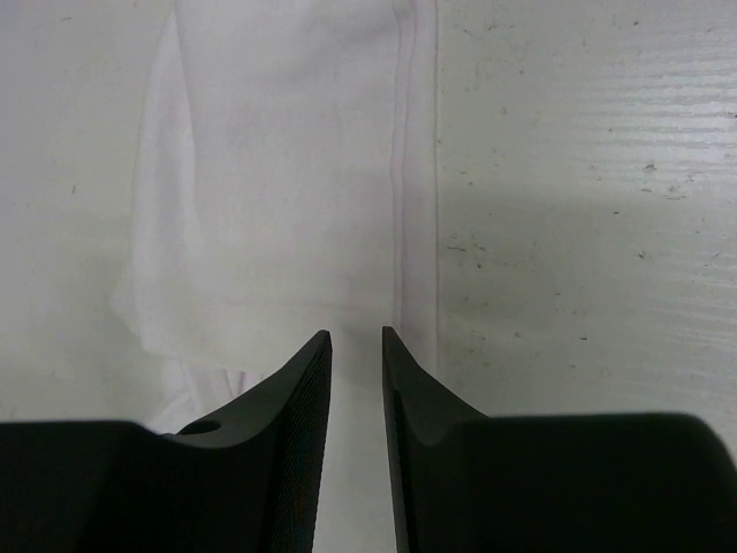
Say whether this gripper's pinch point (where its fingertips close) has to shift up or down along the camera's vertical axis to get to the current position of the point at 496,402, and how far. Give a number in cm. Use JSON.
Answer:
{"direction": "down", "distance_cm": 2.0}

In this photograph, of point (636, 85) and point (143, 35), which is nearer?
point (636, 85)

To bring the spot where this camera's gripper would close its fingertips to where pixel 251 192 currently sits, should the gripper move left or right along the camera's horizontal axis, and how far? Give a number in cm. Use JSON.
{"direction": "left", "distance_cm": 4.3}

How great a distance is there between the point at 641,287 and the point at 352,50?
117 millimetres

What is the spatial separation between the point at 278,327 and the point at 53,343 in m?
0.194

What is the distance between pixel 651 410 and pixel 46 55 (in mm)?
323

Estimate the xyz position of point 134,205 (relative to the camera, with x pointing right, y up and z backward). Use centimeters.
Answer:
(-11.4, 3.6, -21.6)

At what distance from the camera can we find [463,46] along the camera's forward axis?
135mm

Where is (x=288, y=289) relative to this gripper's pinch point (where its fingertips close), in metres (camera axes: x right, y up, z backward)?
(-0.028, 0.016, -0.031)

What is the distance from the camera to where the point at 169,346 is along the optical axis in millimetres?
217

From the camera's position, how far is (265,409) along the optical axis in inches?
3.33

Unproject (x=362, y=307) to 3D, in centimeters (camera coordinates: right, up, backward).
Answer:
(-0.3, -1.0, -16.5)

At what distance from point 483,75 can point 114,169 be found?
0.189m

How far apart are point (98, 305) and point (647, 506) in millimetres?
284

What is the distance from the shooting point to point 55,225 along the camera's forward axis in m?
0.265

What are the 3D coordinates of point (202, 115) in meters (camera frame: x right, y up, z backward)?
(-0.071, 0.070, -0.190)

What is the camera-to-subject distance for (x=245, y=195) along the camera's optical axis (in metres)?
0.184

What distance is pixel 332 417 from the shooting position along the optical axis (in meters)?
0.180

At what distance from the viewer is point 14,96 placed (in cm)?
26.6

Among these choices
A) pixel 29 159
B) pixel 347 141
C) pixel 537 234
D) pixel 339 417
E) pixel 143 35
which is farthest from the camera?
pixel 29 159

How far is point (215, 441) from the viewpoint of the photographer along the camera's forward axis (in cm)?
6.2

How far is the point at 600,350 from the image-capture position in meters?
0.129

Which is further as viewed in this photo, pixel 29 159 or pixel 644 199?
pixel 29 159

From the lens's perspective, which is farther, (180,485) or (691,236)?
(691,236)

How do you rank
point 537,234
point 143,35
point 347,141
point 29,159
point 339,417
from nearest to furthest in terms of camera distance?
point 537,234 < point 347,141 < point 339,417 < point 143,35 < point 29,159

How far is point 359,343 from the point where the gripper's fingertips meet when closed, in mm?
19

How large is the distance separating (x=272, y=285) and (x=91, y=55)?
158 mm
